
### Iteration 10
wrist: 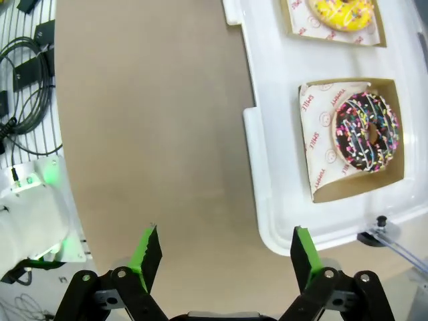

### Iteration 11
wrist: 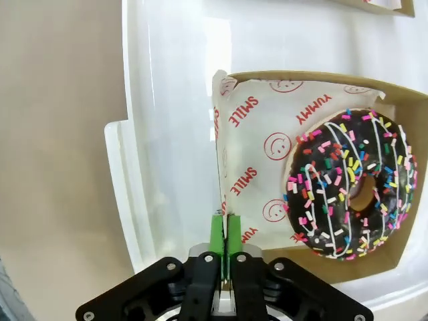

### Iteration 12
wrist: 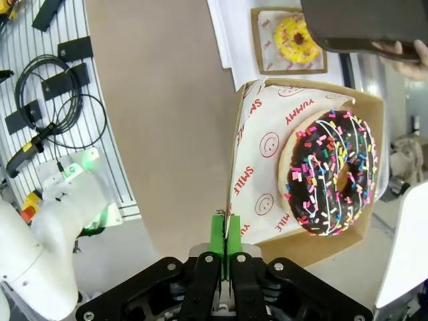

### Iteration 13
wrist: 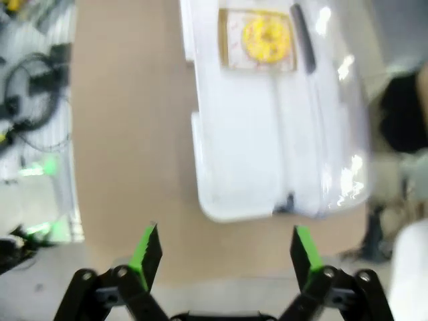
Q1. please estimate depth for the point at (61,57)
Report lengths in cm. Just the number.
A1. 53.5

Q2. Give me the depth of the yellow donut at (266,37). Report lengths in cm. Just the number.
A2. 40.4

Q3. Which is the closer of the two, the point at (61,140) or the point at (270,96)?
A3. point at (270,96)

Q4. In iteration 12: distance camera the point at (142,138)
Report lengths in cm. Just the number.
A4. 47.2

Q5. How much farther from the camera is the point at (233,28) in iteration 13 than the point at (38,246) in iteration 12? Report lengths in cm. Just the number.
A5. 7.7

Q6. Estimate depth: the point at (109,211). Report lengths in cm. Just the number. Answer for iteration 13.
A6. 42.8

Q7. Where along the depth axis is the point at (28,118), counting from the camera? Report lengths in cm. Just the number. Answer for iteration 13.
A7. 53.6

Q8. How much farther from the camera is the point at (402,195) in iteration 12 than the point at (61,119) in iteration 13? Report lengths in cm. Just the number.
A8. 44.4

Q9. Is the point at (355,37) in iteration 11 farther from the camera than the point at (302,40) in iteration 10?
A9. No

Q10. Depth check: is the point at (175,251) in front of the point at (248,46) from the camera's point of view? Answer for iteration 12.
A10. No

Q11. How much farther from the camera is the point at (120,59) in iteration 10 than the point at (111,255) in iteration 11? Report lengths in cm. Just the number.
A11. 7.8

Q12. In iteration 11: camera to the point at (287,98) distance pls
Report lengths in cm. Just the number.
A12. 13.9

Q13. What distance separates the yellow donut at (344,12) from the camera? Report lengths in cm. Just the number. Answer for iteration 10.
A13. 22.5

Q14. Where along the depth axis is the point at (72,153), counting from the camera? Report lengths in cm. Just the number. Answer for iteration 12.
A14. 60.6

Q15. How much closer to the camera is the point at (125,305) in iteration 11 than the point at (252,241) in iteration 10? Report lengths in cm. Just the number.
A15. 22.7

